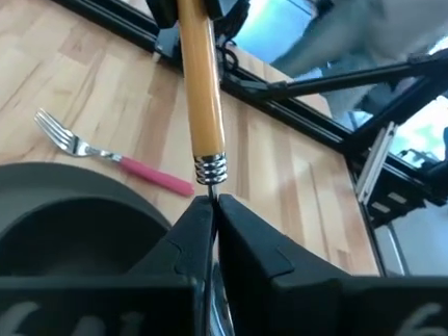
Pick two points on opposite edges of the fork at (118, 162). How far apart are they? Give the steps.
Physical span ~ 18.6 cm
Edges: (36, 122), (185, 196)
Span in the image = sqrt((185 - 36)**2 + (196 - 122)**2) = 166 px
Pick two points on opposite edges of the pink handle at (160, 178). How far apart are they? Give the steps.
Physical span ~ 9.3 cm
Edges: (121, 162), (193, 192)
Span in the image = sqrt((193 - 121)**2 + (192 - 162)**2) = 78 px
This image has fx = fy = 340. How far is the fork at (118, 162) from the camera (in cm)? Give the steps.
Distance from the camera = focal length * physical span / span in the image = 340 * 18.6 / 166 = 38.1 cm
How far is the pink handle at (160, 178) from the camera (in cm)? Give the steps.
Distance from the camera = focal length * physical span / span in the image = 340 * 9.3 / 78 = 40.5 cm
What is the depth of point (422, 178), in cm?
72.8
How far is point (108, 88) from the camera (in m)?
0.451
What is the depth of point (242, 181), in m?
0.468
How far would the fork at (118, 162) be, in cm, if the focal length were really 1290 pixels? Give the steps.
Distance from the camera = focal length * physical span / span in the image = 1290 * 18.6 / 166 = 144.5 cm
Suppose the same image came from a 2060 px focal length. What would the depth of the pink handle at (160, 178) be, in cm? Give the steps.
Distance from the camera = focal length * physical span / span in the image = 2060 * 9.3 / 78 = 245.6 cm
